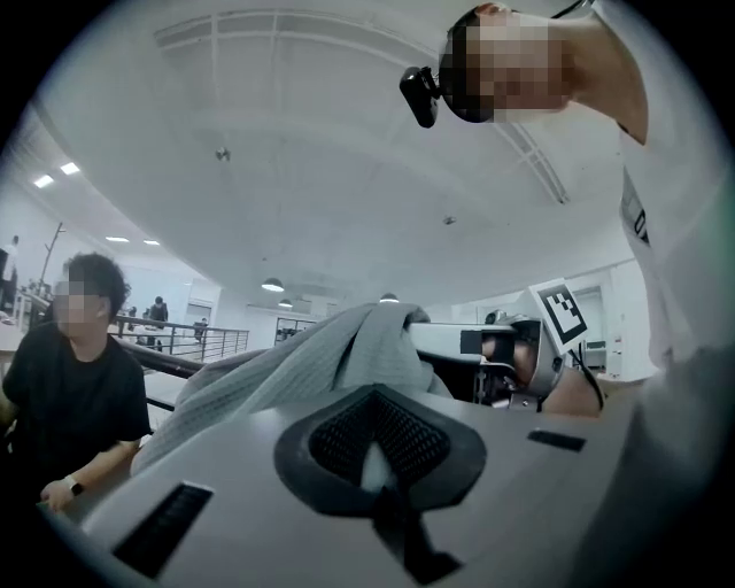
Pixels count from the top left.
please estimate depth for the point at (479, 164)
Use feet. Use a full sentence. The range from the camera to the point at (479, 164) is 5.9 ft.
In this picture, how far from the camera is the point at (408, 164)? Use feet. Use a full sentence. The point at (408, 164) appears at a camera distance of 6.5 ft.
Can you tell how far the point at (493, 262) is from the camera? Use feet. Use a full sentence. The depth of the point at (493, 262) is 11.4 ft.
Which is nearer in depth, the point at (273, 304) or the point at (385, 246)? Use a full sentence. When the point at (273, 304) and the point at (385, 246) are compared by distance to the camera, the closer is the point at (385, 246).
